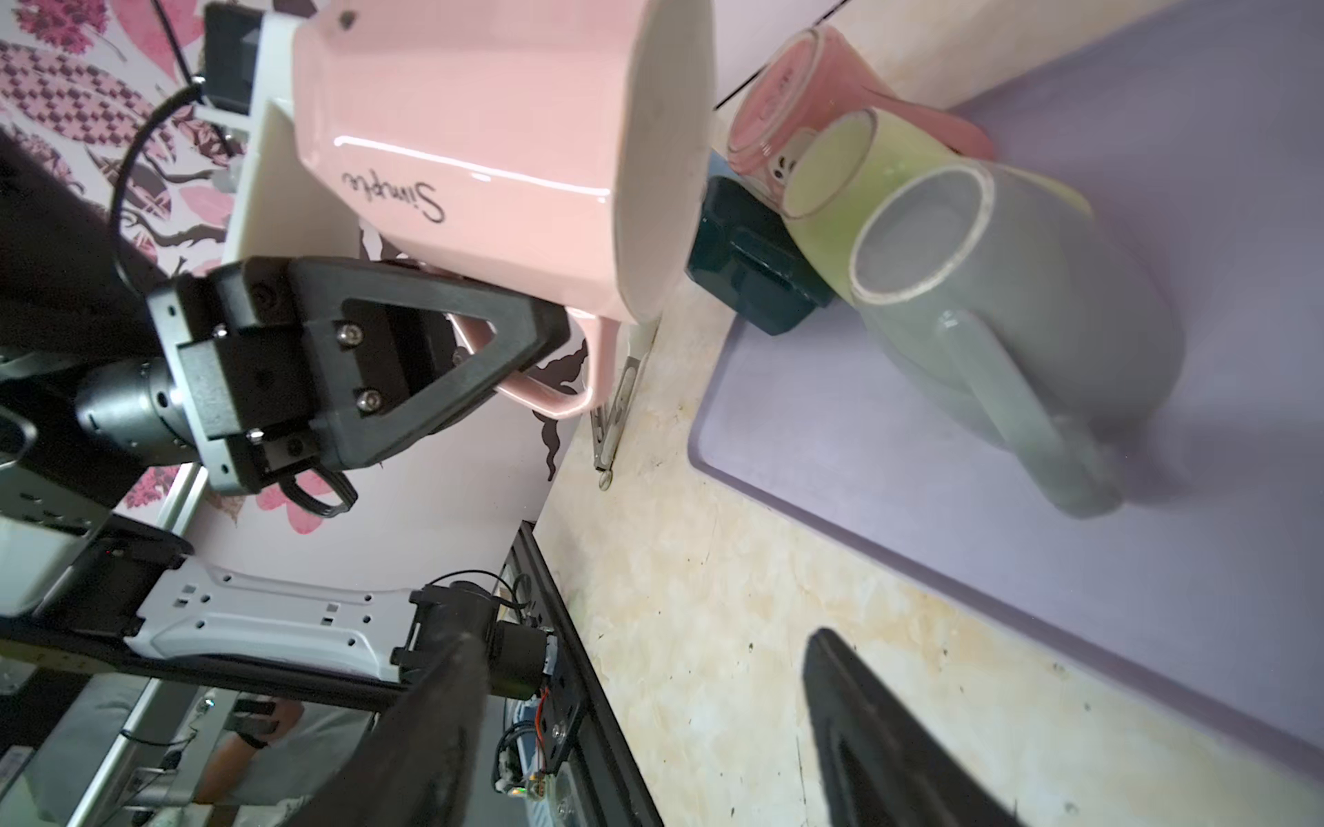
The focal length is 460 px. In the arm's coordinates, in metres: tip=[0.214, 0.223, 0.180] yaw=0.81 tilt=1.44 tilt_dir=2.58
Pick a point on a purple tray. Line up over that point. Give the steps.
Purple tray: at (1174, 593)
Going straight down, the gripper lands at: (1060, 797)
Error right in the picture ≈ 0.064 m
Error up in the picture ≈ 0.039 m
Picture right, in the arm's axes = (cos(yaw), sin(yaw)) = (cos(0.81), sin(0.81)) = (0.689, 0.724)
Picture up, in the arm's axes = (-sin(yaw), cos(yaw)) = (-0.724, 0.689)
Move = error right * picture right + error up * picture up = 0.064 * (0.689, 0.724) + 0.039 * (-0.724, 0.689) = (0.016, 0.073) m
New position = tip + move = (0.214, 0.223) + (0.016, 0.073) = (0.230, 0.296) m
Length of the move = sqrt(0.016^2 + 0.073^2) = 0.075 m
Lined up before the move (within 0.02 m)? 0.075 >= 0.02, so no
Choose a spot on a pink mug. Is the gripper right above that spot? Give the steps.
Pink mug: at (816, 81)
Going straight down, the gripper lands at: (1060, 797)
Error right in the picture ≈ 0.101 m (measured parallel to the ground, though from here the point appears left of the landing spot)
Error up in the picture ≈ 0.259 m
Picture right, in the arm's axes = (cos(yaw), sin(yaw)) = (cos(0.81), sin(0.81)) = (0.689, 0.724)
Picture up, in the arm's axes = (-sin(yaw), cos(yaw)) = (-0.724, 0.689)
Move = error right * picture right + error up * picture up = 0.101 * (0.689, 0.724) + 0.259 * (-0.724, 0.689) = (-0.118, 0.252) m
New position = tip + move = (0.214, 0.223) + (-0.118, 0.252) = (0.096, 0.475) m
Length of the move = sqrt((-0.118)^2 + 0.252^2) = 0.278 m
Lined up (within 0.02 m)? 0.278 >= 0.02, so no
